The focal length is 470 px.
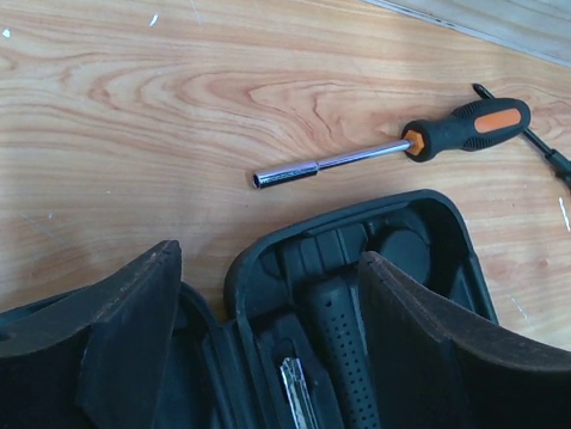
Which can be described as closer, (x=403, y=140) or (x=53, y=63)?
(x=53, y=63)

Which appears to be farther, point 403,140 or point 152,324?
point 403,140

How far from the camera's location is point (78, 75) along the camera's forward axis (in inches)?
7.83

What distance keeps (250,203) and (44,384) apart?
17.6cm

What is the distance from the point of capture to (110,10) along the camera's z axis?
0.683ft

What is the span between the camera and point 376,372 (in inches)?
4.61

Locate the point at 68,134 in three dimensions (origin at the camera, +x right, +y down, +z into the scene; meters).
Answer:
(-0.093, -0.034, 0.195)

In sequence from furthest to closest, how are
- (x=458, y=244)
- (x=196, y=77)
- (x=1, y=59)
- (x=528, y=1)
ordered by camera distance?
(x=528, y=1) > (x=458, y=244) > (x=196, y=77) > (x=1, y=59)

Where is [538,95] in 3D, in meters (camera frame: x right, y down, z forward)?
(0.193, -0.091, 0.357)

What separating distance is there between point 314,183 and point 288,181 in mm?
19

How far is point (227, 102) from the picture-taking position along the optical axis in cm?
23.2

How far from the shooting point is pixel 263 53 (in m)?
0.24

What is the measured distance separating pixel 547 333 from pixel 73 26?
1.151 feet

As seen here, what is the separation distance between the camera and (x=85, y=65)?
0.658 ft

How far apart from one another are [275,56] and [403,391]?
19.6cm

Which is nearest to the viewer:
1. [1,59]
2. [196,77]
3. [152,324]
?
[152,324]

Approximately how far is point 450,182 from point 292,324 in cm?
15.3

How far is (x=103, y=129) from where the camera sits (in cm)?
20.2

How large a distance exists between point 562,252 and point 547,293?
0.04m

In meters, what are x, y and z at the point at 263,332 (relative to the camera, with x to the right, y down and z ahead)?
(-0.010, 0.051, 0.202)

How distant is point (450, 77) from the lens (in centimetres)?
31.2

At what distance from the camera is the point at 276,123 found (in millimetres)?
244
